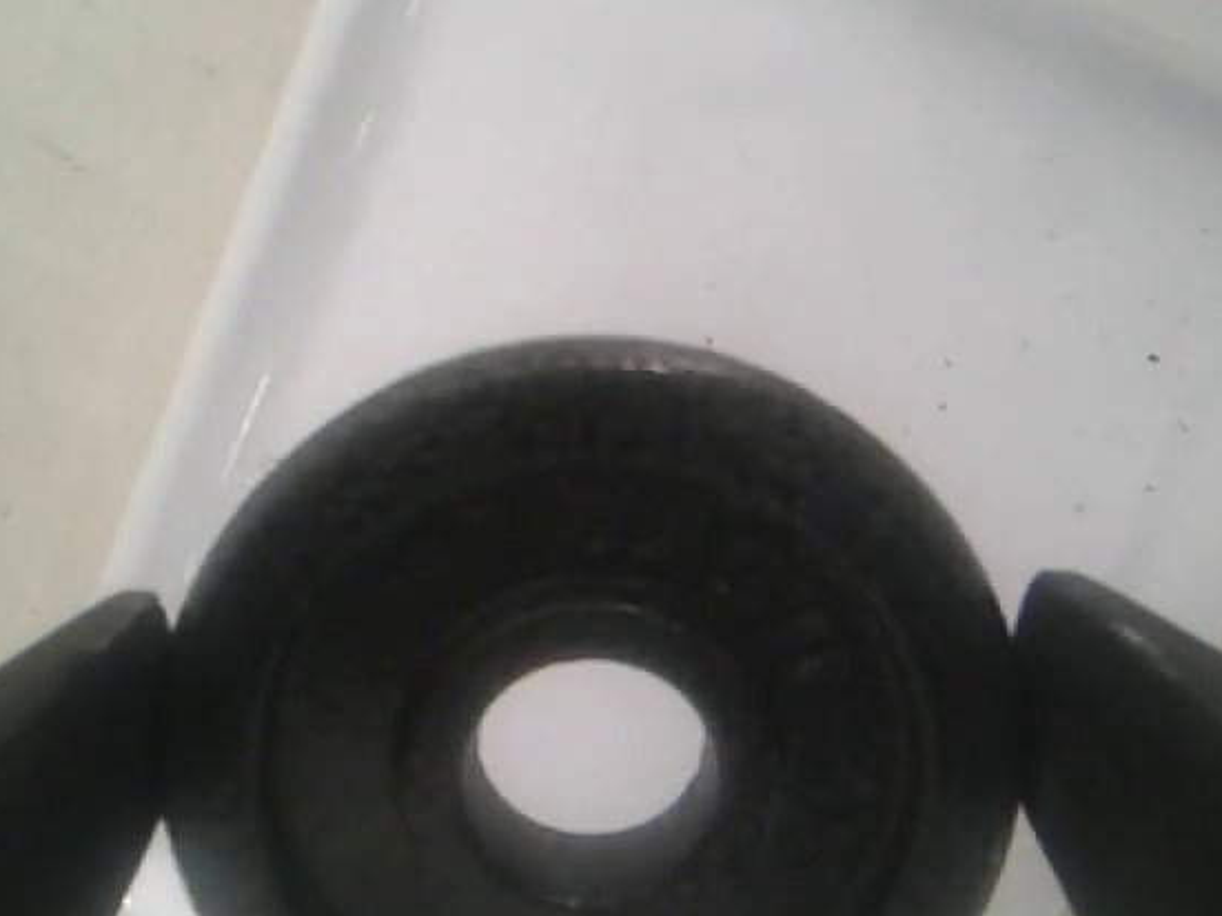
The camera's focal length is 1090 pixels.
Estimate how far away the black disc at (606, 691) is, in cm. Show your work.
True size: about 8.0 cm
Edges: (178, 691), (1014, 691)
Apparent size = 1014 - 178 = 836 px
Depth = focal length * true size / apparent size = 1090 * 8.0 / 836 = 10.4 cm
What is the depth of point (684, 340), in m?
0.22
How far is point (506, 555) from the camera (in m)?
0.10
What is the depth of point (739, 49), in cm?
21.6
